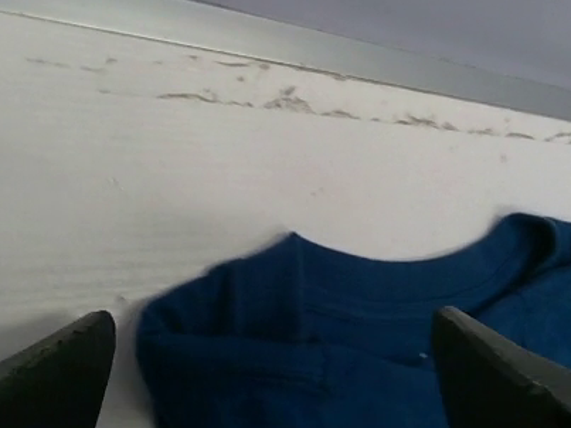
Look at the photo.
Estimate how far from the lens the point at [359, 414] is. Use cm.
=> 20.1 cm
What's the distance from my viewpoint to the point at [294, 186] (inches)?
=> 8.4 in
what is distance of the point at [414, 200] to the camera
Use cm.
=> 24.6 cm
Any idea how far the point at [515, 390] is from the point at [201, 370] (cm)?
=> 10.8 cm
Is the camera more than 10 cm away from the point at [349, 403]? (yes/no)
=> yes
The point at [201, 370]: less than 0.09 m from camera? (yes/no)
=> no
